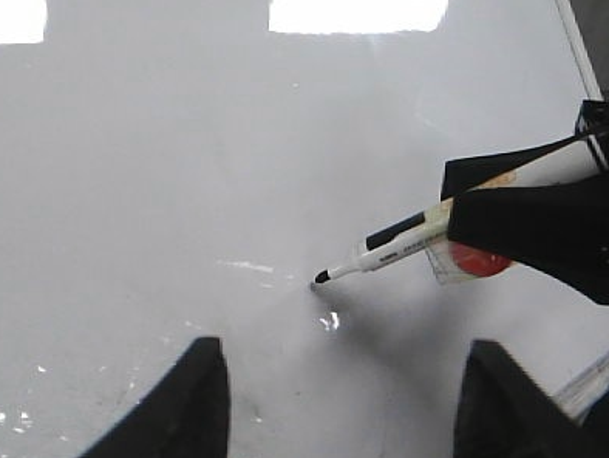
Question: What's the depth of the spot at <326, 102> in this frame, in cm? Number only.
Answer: 37.2

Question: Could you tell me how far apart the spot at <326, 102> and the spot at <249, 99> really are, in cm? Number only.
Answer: 4.9

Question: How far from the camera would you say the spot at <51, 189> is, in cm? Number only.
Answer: 27.1

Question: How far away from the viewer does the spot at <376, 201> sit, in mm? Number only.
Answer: 382

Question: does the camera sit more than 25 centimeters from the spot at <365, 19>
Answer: yep

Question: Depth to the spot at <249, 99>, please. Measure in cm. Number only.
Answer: 33.9

